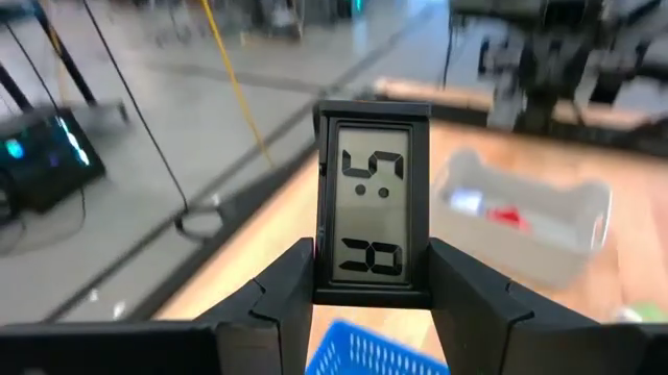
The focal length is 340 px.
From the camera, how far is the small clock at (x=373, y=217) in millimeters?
Approximately 102 mm.

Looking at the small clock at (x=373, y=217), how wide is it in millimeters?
Something like 33 mm.

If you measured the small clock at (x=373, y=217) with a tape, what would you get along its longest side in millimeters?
It's about 60 mm long.

